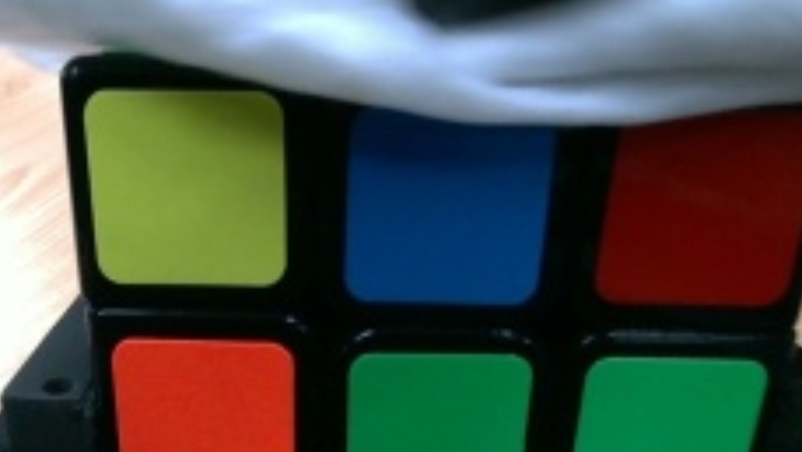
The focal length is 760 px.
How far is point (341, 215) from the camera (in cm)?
6.4
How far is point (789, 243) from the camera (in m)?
0.064
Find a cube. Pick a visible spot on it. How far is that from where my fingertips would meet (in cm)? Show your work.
Where the fingertips would meet: at (382, 318), depth ≈ 11.2 cm
Cube: at (439, 387), depth ≈ 6.8 cm
Forward = object depth - fingertip depth = 6.8 - 11.2 = -4.4 cm
Right of the fingertips ≈ 0.1 cm
Down from the fingertips ≈ 0.5 cm
Distance = sqrt(forward^2 + right^2 + down^2) = sqrt((-4.4)^2 + 0.1^2 + 0.5^2) = 4.4 cm
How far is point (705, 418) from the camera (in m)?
0.068
